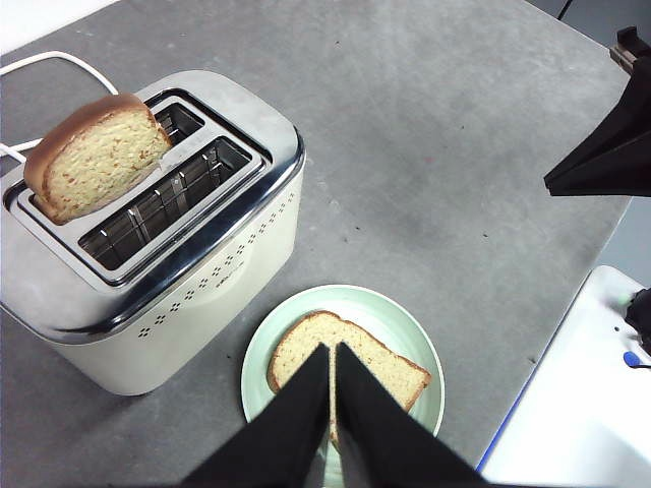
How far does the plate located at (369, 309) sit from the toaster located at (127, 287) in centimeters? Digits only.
28.1
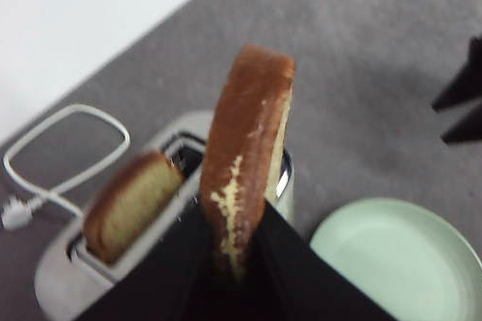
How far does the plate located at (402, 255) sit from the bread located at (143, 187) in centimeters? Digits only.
34.4
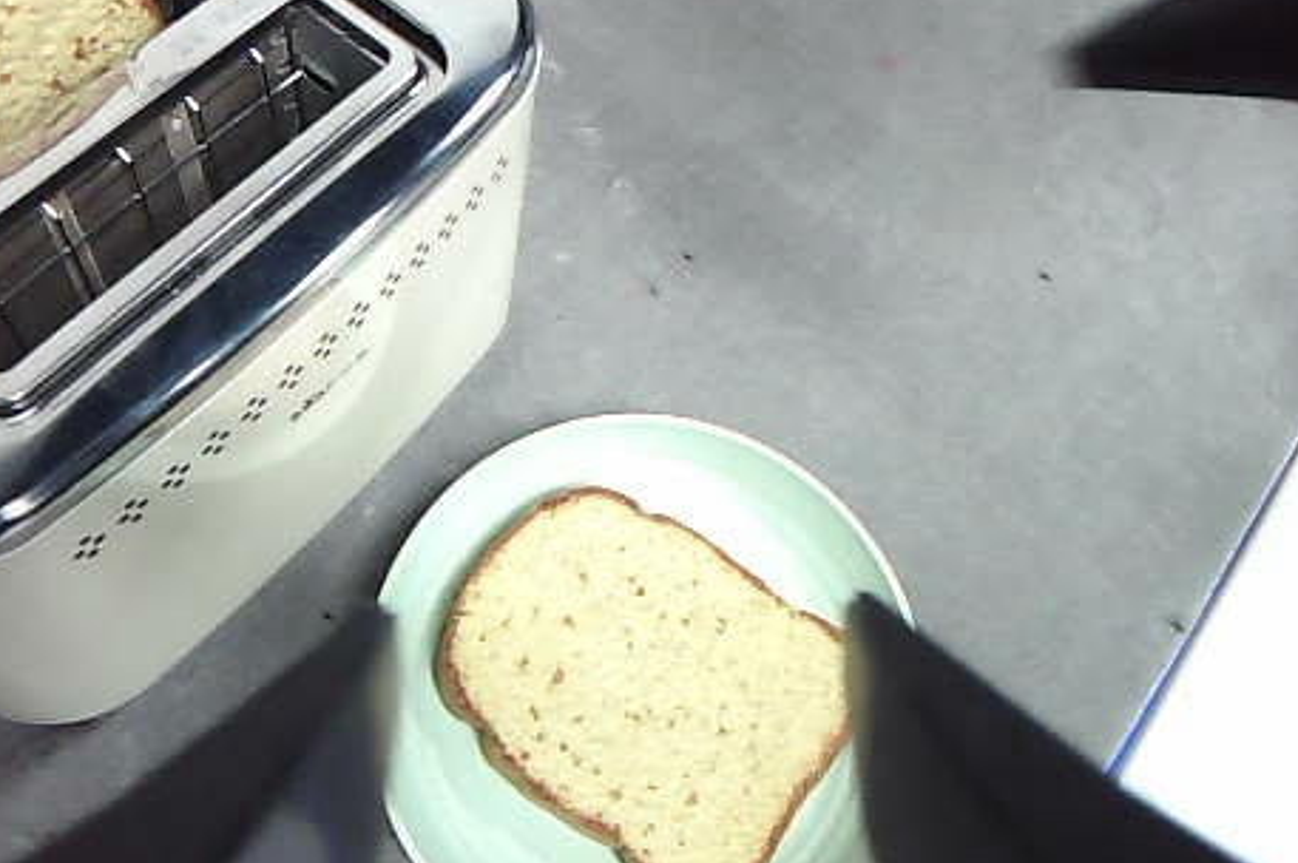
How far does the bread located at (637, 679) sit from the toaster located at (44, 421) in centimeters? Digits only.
21.8
